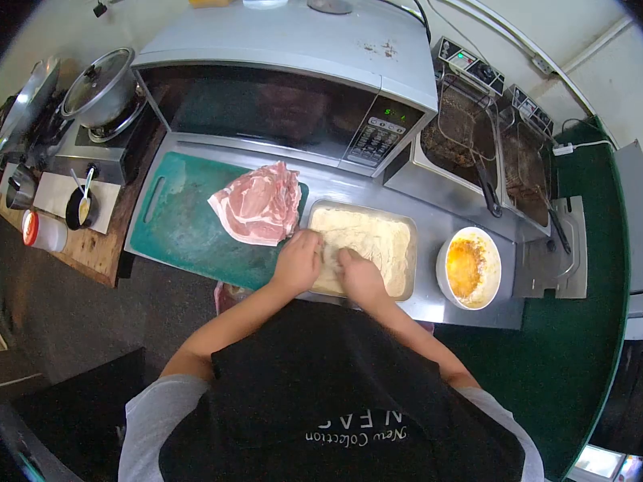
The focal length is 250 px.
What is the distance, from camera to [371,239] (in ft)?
1.80

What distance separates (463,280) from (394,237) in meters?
0.23

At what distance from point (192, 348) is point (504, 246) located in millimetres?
863

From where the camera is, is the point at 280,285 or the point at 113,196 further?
the point at 113,196

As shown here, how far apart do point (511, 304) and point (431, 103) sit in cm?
66.9

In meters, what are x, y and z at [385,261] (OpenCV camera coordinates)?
(0.146, 0.047, 0.549)

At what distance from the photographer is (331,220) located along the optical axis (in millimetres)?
547

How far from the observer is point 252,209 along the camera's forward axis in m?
0.44

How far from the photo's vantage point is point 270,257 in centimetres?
52.0

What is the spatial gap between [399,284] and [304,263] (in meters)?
0.24

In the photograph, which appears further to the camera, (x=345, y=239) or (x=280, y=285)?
(x=345, y=239)

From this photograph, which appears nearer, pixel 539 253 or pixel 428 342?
pixel 428 342

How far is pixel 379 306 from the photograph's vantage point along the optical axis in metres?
0.42

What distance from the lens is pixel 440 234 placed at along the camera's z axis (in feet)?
2.09

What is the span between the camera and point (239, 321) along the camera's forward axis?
1.133 feet

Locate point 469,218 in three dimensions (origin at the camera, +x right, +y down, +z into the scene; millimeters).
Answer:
(460, -73, 668)

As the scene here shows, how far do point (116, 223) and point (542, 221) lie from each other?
129.8 cm

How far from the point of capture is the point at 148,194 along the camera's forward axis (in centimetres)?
49.2

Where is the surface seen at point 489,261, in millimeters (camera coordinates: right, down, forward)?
(457, 54, 561)

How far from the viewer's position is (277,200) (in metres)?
0.43

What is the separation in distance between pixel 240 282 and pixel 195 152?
350mm
